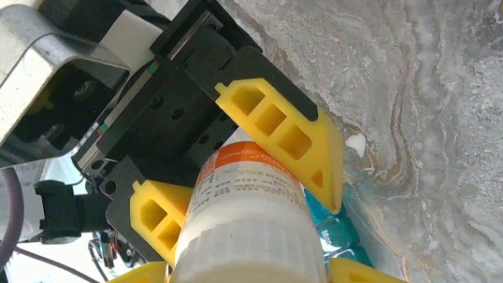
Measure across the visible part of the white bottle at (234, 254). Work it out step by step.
Physical size ≈ 3.5 cm
Edges: (176, 254), (322, 254)
Size in the image = 322 − 176 = 146 px
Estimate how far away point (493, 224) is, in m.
0.266
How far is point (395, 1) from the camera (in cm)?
31.8
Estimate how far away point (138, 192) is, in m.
0.148
